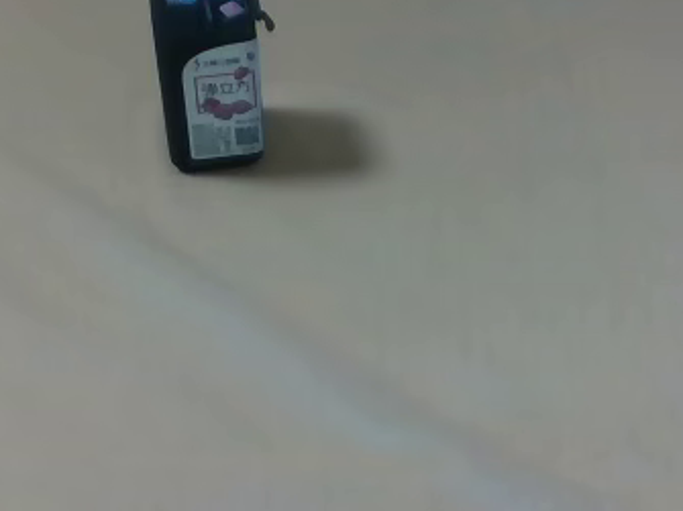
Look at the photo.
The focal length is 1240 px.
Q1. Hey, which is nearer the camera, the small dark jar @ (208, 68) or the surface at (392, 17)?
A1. small dark jar @ (208, 68)

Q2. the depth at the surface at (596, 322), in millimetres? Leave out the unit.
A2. 488

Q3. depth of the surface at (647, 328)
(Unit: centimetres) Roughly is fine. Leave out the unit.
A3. 49

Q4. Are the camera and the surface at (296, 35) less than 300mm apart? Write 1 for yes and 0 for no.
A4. 0

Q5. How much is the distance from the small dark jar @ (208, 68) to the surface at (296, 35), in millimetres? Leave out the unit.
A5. 116

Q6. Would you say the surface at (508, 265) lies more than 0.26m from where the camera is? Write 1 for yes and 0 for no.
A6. 1

